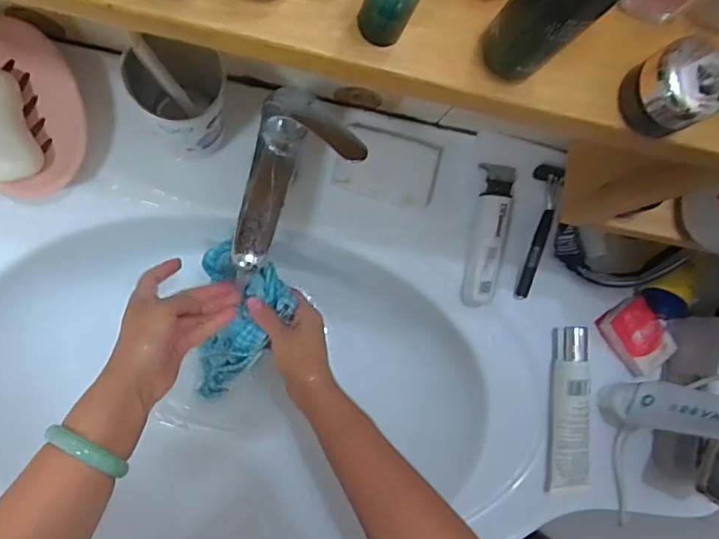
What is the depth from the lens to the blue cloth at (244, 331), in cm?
55.0
